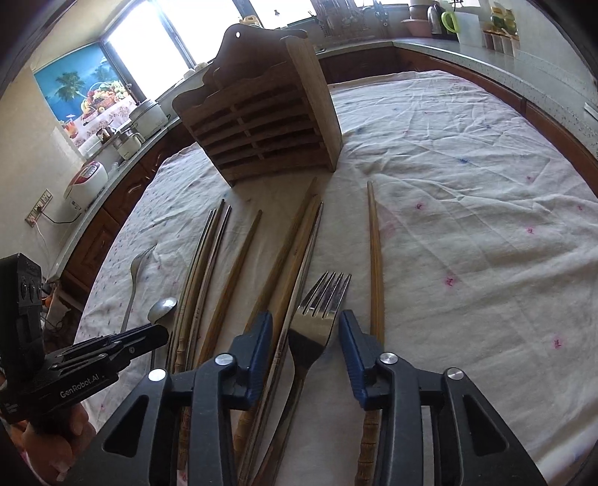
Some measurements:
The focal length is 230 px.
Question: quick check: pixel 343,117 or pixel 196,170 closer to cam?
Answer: pixel 343,117

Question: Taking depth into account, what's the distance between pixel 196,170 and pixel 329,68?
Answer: approx. 97.0 cm

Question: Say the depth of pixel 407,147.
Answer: approx. 19.8 cm

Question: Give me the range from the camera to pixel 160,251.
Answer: approx. 25.2 cm

